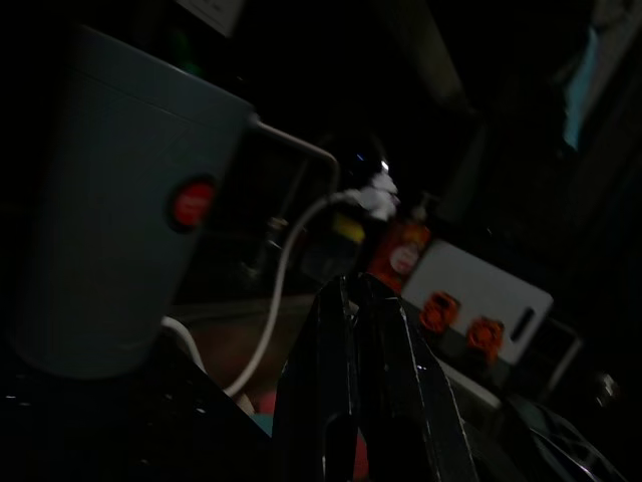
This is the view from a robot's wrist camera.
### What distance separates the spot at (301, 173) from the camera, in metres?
0.64

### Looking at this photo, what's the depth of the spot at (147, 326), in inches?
13

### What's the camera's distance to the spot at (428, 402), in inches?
3

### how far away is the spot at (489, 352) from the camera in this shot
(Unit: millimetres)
828

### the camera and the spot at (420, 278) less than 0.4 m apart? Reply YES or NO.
NO

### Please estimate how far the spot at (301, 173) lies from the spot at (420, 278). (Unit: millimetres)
486

